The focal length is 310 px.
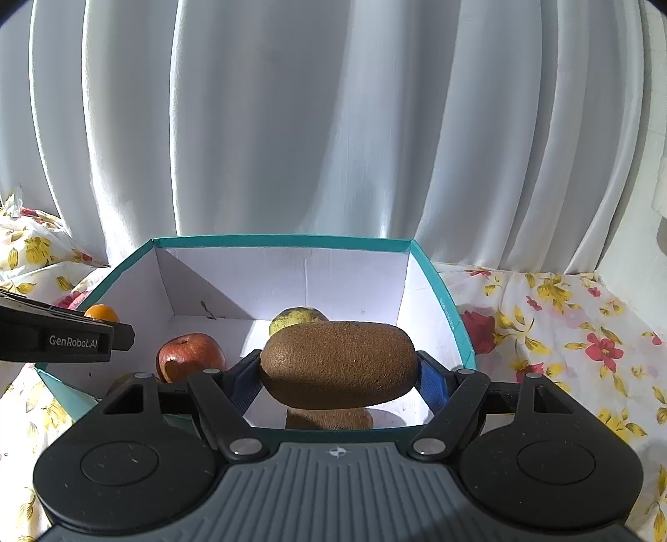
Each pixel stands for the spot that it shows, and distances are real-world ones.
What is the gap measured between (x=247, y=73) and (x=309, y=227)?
225 millimetres

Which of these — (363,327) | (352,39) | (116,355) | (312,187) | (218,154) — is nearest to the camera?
(363,327)

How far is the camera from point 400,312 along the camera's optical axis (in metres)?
0.33

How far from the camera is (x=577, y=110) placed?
287 mm

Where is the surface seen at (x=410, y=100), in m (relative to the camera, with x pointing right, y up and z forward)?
(0.086, 0.214, 0.318)

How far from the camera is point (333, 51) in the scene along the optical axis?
29.4 centimetres

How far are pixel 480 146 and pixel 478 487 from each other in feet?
1.30

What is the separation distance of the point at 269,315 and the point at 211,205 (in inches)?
6.86

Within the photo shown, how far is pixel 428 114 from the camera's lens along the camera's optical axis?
331 mm

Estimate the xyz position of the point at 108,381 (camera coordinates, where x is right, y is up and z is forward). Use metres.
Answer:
(-0.209, -0.091, 0.215)

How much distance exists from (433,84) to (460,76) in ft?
0.12

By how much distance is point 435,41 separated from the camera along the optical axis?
276 millimetres

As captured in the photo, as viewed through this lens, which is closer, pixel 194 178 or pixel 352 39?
pixel 352 39

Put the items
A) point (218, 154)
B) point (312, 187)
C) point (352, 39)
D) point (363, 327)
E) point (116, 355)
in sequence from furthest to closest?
1. point (312, 187)
2. point (218, 154)
3. point (352, 39)
4. point (116, 355)
5. point (363, 327)

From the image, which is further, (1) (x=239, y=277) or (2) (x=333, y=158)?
(2) (x=333, y=158)

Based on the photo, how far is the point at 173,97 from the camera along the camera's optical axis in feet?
0.94

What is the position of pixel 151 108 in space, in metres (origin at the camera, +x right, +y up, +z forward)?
(-0.245, 0.226, 0.307)

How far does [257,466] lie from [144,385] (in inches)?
1.83

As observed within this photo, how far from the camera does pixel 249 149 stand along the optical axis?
0.35 metres

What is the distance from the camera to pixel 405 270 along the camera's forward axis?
30.7 centimetres

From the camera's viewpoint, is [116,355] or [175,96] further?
[175,96]

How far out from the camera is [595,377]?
0.26 metres

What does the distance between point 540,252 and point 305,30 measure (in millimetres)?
474
